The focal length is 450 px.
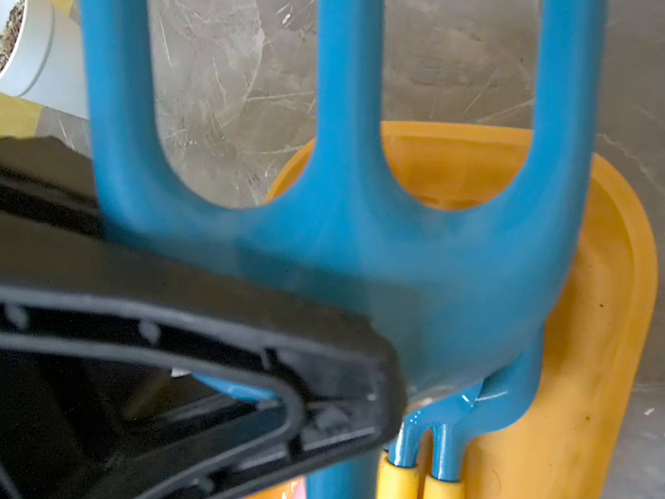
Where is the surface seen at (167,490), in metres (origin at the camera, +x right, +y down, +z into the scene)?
(-0.025, 0.034, 0.064)

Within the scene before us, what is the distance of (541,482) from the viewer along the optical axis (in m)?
0.187

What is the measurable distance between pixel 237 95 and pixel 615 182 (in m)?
0.285

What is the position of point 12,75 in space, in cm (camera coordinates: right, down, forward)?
(-27.6, -13.7, 39.8)

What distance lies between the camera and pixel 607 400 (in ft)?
0.426

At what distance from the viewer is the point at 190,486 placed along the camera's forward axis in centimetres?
6.6

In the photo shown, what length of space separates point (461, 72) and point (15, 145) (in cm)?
23.0

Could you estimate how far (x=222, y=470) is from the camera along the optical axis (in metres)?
0.065

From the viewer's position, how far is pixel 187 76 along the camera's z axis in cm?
40.2

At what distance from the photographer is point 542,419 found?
0.193 m

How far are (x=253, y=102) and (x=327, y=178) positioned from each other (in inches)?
11.92

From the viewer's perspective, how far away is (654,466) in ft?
0.560

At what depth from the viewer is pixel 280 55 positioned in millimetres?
343

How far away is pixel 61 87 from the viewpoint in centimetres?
42.7

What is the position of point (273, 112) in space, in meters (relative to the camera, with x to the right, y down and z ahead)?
(-0.042, -0.090, 0.335)

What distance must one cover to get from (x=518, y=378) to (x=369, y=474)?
5.17 inches
